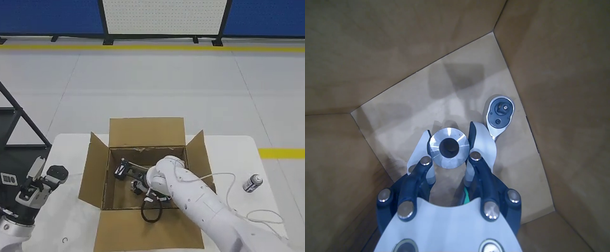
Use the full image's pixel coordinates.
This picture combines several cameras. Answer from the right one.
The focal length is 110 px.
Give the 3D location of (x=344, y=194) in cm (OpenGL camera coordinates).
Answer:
(-11.3, -7.2, -10.9)

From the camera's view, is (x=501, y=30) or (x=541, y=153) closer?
(x=501, y=30)

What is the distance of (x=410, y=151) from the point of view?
165 millimetres

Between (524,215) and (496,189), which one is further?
(524,215)

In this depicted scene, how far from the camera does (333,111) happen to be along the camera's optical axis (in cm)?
13.0

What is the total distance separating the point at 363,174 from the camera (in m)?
0.14

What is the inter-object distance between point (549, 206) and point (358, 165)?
294 mm

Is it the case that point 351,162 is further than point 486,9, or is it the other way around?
point 351,162

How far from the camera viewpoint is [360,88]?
0.12m

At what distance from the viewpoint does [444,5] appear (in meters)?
0.07

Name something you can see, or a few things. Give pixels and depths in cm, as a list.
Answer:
- round metal socket (437, 143): 10.4 cm
- box floor (405, 115): 15.6 cm

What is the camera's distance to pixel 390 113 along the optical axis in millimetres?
156

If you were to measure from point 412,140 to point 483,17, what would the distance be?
0.527 feet

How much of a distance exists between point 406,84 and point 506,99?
12.6 centimetres

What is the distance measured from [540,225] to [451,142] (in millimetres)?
223

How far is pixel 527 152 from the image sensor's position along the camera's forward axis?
161 millimetres

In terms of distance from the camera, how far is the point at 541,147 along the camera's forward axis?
14.5cm

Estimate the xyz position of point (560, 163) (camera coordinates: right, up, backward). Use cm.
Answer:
(11.9, -4.4, -12.1)
